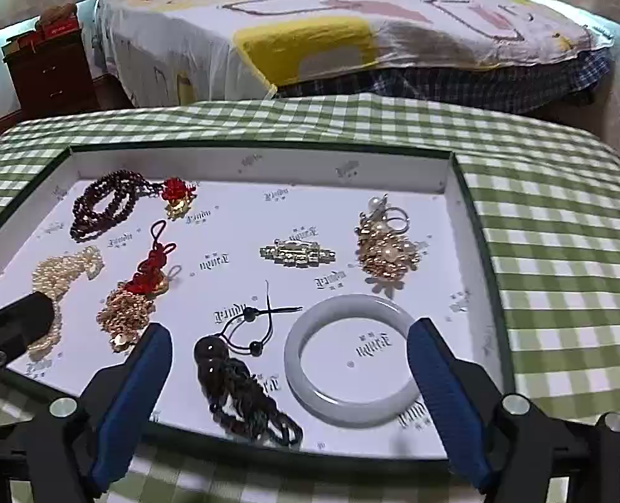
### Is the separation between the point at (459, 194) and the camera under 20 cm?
no

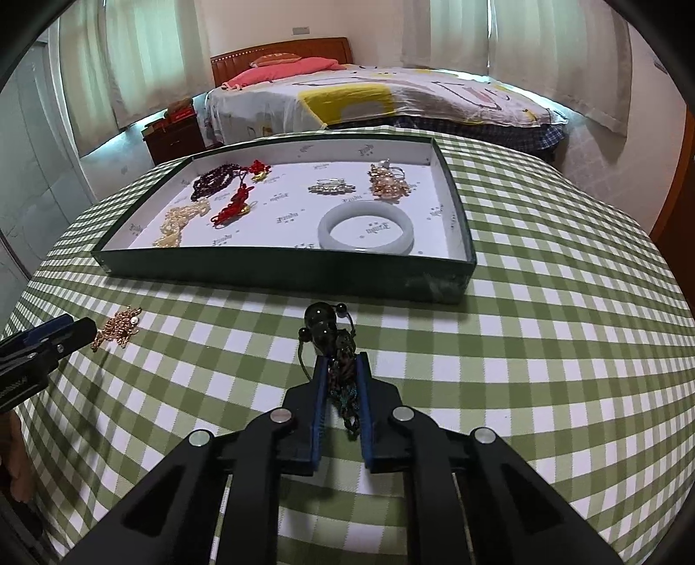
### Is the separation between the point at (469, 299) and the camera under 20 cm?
yes

